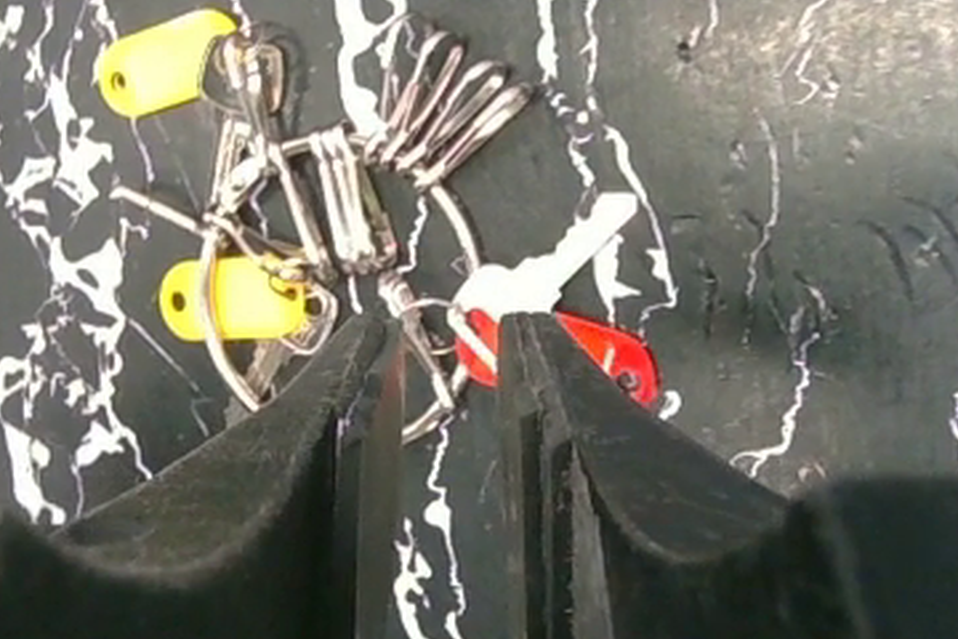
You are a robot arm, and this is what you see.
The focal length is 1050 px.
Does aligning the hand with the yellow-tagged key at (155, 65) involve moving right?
no
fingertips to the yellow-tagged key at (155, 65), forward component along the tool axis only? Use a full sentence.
Projected onto the approach axis, the distance from the fingertips to the yellow-tagged key at (155, 65) comes to 133 mm.
